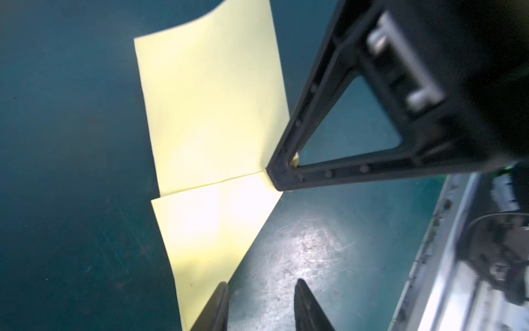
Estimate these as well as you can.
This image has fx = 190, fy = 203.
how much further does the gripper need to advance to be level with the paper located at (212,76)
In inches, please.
Still 4.8 in.
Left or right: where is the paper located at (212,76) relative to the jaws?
Left for the paper located at (212,76).
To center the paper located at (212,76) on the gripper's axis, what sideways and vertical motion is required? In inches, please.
Shift 1.7 in to the left and 3.3 in up.
